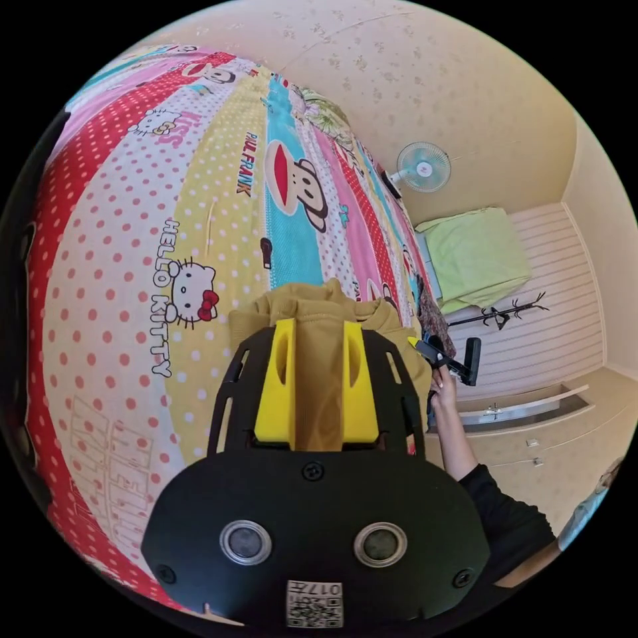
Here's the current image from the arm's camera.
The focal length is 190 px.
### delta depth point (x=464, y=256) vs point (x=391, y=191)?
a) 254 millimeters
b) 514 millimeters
b) 514 millimeters

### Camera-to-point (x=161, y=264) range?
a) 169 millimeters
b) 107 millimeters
b) 107 millimeters

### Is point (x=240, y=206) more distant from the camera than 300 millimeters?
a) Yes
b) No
b) No

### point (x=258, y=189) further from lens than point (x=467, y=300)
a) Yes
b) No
b) No

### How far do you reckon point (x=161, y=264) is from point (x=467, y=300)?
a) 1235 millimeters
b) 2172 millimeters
b) 2172 millimeters

